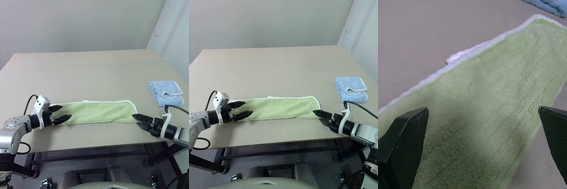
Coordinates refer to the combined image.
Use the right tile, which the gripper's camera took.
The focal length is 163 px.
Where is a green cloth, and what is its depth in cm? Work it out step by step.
Pixel: (493, 115)
Opposite edges: (434, 73), (507, 184)
Size in the image = √((507 - 434)² + (184 - 73)²) = 133 px
Real size ≈ 10.5 cm
Depth = focal length · real size / size in the image = 163 · 10.5 / 133 = 12.9 cm
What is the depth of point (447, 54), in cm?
20.6
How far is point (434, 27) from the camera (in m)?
0.25
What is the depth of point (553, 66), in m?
0.20
